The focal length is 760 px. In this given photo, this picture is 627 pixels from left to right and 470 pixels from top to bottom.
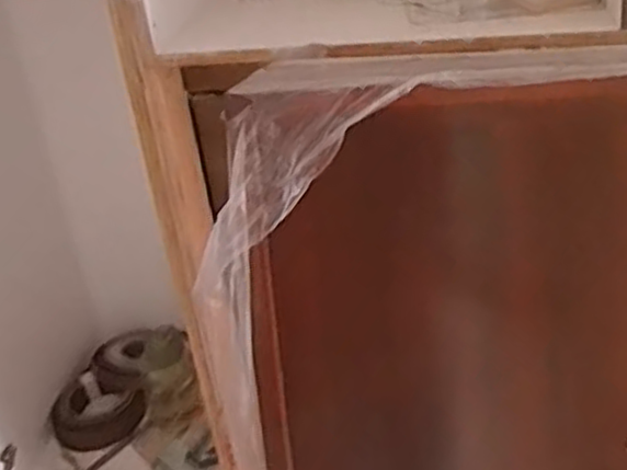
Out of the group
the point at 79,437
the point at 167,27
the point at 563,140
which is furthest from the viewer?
the point at 79,437

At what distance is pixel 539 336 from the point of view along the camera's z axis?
0.806m

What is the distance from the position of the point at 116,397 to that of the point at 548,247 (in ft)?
4.153

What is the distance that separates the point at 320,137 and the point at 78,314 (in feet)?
4.139

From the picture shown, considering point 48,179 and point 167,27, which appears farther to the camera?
point 48,179

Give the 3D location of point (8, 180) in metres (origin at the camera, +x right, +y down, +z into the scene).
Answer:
(-0.620, -0.125, 1.688)

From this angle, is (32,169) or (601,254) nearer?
(601,254)

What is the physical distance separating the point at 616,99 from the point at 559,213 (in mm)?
131

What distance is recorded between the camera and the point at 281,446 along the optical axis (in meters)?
0.870

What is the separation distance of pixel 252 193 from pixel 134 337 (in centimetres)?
121.1

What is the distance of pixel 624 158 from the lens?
700 millimetres

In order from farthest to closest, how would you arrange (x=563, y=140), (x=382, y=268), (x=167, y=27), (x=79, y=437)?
(x=79, y=437), (x=167, y=27), (x=382, y=268), (x=563, y=140)

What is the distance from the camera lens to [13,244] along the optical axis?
1.704 m

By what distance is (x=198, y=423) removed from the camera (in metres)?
1.651

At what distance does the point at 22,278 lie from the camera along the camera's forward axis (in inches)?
67.99

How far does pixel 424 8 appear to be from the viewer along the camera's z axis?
3.733 feet

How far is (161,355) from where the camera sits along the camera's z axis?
1725 millimetres

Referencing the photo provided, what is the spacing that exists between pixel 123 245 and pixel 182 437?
0.476m

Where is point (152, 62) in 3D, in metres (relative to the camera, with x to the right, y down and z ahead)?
(-0.222, -0.246, 1.093)

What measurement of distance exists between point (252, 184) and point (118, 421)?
116.3cm

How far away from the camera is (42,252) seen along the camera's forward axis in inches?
69.53

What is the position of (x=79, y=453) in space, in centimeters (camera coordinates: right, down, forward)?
(-46.4, 43.2, 173.6)

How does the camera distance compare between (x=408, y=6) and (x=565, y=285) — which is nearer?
(x=565, y=285)
